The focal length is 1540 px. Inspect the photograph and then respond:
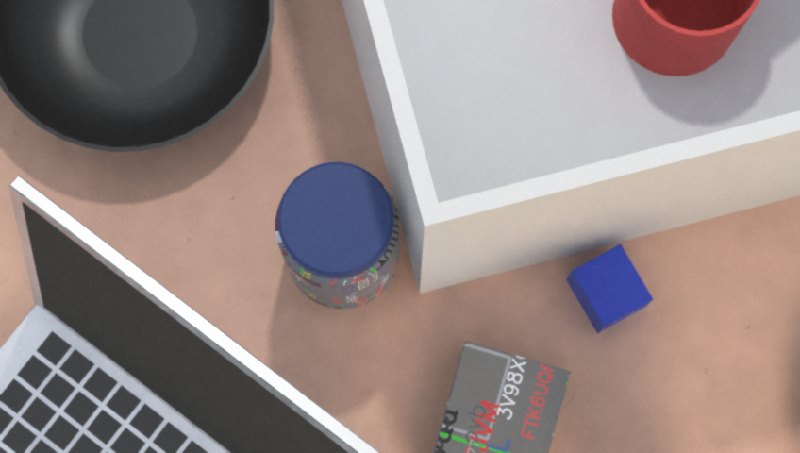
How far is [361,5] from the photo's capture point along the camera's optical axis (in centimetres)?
83.1

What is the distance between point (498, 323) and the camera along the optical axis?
3.254ft

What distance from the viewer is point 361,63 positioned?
984mm

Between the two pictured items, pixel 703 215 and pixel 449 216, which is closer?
pixel 449 216

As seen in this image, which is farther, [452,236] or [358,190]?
[358,190]

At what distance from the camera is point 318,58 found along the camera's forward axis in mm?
1028

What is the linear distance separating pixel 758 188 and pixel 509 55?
0.193 metres

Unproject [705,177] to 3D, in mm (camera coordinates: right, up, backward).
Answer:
(170, 27, -854)

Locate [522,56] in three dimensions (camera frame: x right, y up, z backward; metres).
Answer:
(0.081, 0.114, -1.024)

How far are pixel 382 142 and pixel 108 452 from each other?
0.854ft

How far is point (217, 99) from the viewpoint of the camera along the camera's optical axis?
997 millimetres

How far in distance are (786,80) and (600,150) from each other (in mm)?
134

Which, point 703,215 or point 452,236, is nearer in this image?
point 452,236

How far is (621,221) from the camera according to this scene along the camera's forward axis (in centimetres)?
92.4

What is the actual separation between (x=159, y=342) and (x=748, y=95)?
42.6 centimetres

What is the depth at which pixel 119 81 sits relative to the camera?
1.020 m

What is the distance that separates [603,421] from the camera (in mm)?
979

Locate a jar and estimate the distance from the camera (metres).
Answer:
(339, 234), 0.883 metres
